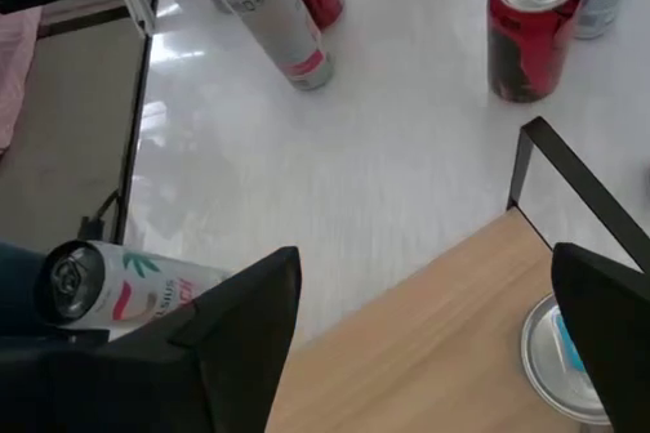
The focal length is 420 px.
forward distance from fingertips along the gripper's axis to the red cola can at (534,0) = 212mm
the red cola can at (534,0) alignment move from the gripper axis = Right 89mm and up 84mm
